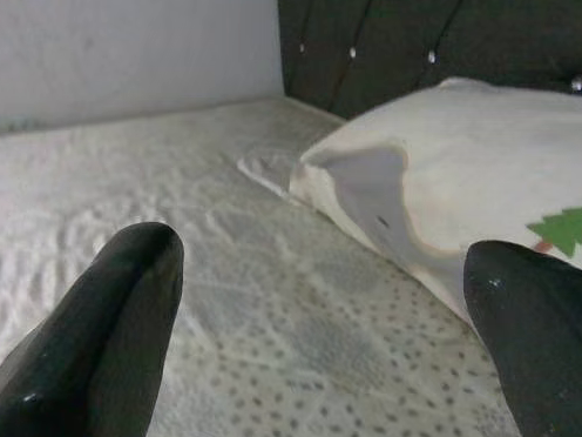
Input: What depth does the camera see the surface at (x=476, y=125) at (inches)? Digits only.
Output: 18.5
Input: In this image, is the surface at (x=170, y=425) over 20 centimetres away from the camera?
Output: Yes.
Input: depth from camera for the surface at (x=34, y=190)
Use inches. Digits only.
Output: 33.5
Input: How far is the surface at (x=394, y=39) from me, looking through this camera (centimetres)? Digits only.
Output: 92.4
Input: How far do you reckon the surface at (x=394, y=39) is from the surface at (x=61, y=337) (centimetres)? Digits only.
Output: 96.2
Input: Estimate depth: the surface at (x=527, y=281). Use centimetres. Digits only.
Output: 8.1
